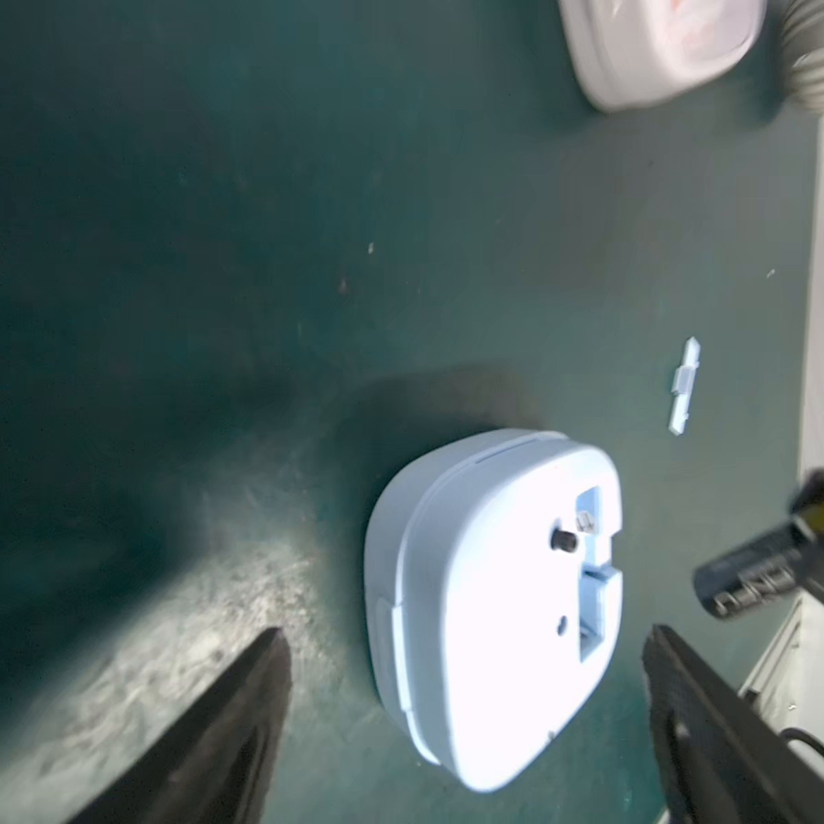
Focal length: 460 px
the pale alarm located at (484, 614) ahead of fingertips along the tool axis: 1 in
